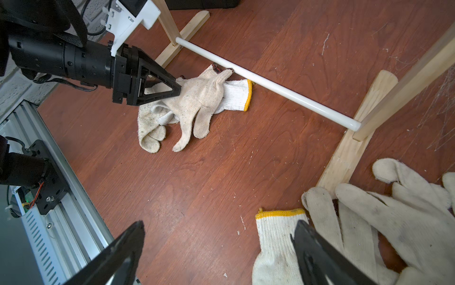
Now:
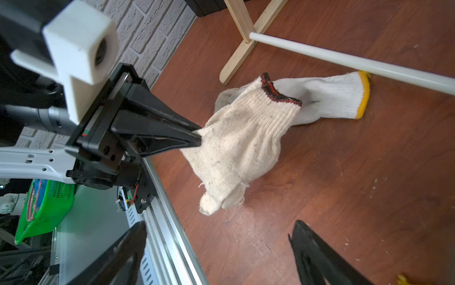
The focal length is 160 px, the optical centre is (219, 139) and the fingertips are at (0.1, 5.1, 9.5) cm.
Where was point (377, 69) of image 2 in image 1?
[257, 80]
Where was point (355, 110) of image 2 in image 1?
[243, 105]
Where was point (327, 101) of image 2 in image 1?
[228, 98]
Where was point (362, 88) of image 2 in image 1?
[247, 90]
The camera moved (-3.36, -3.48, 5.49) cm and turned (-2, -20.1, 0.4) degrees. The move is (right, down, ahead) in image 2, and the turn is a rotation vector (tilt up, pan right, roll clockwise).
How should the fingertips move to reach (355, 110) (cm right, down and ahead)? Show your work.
Same point in image 1: (243, 105)
Lens distortion: small
With the camera's turn undone = (243, 105) rotated by (2, 20.1, -0.4) degrees = (307, 94)
Shift in x = 307 - 355 = -48 px
Pixels from centre = 307 - 219 = 88 px
Depth = (focal length * move right - pixels from centre * move ahead) / shift = (160 * (-3.36) - 88 * 5.49) / (-48) = (-537.6 - 483.12) / (-48) = -1020.72 / (-48) = 21.3 cm
Right of the camera ≈ 18.3 cm
Down from the camera ≈ -3.6 cm
From the fingertips = (right, down, depth) - fingertips = (18.3, -3.6, 21.3) - (0.1, 5.1, 9.5) = (18.2, -8.7, 11.8) cm
Between the fingers? no
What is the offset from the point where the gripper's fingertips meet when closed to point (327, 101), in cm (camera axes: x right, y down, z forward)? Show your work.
Same point in image 1: (228, 98)
Lens distortion: small
With the camera's turn undone = (228, 98) rotated by (2, 20.1, -0.4) degrees = (288, 88)
Shift in x = 288 - 327 = -39 px
Pixels from centre = 288 - 219 = 69 px
Depth = (focal length * move right - pixels from centre * move ahead) / shift = (160 * (-3.36) - 69 * 5.49) / (-39) = (-537.6 - 378.81) / (-39) = -916.41 / (-39) = 23.5 cm
Right of the camera ≈ 16.0 cm
Down from the camera ≈ -5.3 cm
From the fingertips = (right, down, depth) - fingertips = (16.0, -5.3, 23.5) - (0.1, 5.1, 9.5) = (15.9, -10.4, 14.0) cm
Between the fingers? no
